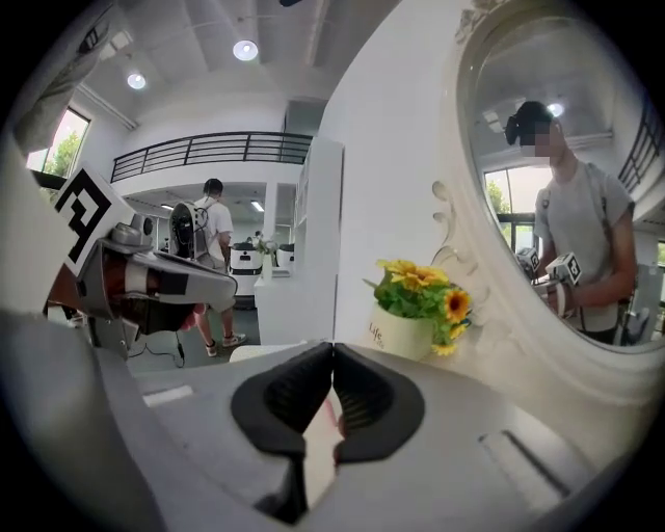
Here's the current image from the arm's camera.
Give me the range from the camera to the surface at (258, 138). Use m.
Approximately 3.03 m.
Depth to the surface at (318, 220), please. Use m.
The camera is 1.14 m from the surface at (318, 220).
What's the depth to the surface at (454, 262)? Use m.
It's roughly 0.24 m from the lens.
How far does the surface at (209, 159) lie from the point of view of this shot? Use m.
Somewhere near 2.78 m.
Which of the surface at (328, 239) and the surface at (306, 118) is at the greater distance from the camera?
The more distant is the surface at (306, 118).
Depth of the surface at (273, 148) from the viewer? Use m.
I'd say 3.13 m.
